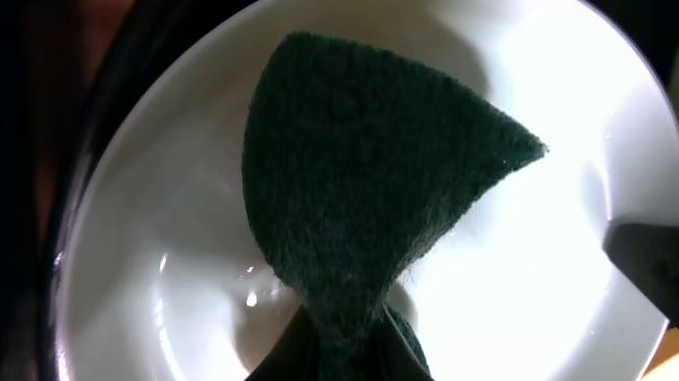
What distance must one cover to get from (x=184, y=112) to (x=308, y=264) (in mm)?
49

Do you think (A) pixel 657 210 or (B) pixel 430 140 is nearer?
(B) pixel 430 140

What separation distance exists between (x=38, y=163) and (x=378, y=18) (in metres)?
0.095

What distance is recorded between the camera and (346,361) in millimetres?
72

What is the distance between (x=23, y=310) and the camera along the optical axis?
9.3cm

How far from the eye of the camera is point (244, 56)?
87mm

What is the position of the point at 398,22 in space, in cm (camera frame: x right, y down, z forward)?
(1.6, -4.7, 9.6)

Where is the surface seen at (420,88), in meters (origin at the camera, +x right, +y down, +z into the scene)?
(0.018, -0.023, 0.079)

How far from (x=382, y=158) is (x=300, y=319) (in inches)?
1.55

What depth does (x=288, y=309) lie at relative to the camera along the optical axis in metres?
0.108

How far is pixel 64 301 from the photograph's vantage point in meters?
0.088

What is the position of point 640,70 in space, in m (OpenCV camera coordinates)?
(0.093, -0.037, 0.106)

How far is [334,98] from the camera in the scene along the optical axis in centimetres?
7.9

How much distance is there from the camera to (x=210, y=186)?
0.095 meters

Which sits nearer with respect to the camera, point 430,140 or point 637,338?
point 430,140

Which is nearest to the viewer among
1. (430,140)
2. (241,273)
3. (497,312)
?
(430,140)

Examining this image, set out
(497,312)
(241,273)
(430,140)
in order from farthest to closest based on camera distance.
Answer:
(497,312) > (241,273) > (430,140)

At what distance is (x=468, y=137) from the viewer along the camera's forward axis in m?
0.080

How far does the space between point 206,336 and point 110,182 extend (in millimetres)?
52

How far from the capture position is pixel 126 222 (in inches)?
3.53

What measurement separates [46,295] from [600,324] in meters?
0.185

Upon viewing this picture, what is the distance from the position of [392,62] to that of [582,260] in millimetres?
108

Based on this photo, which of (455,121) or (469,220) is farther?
(469,220)
